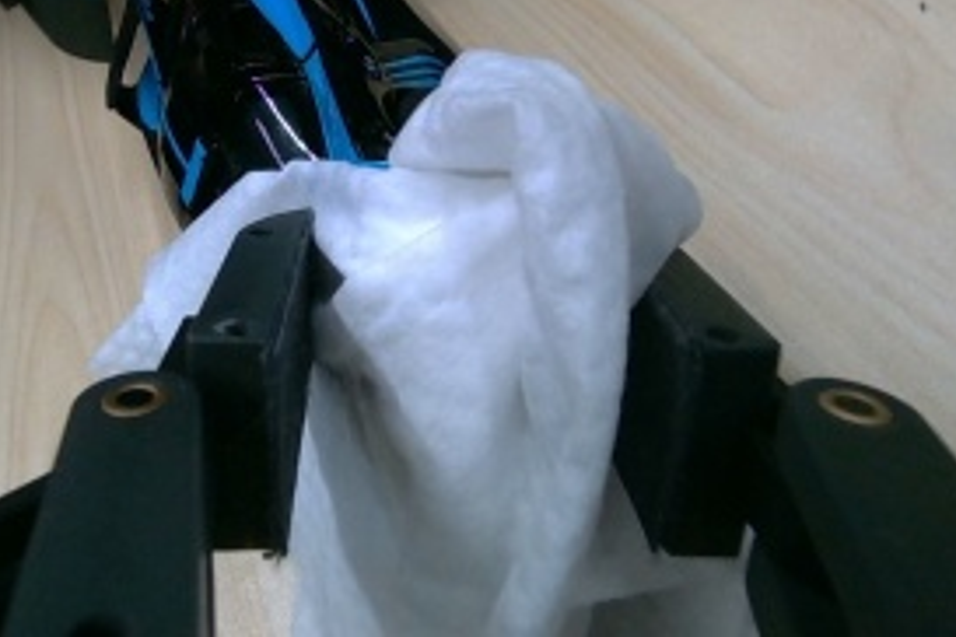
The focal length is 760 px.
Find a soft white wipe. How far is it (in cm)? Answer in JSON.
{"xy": [499, 243], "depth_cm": 8.0}
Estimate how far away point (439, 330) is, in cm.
7.9
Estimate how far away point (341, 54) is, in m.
0.145
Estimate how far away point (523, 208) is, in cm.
7.9
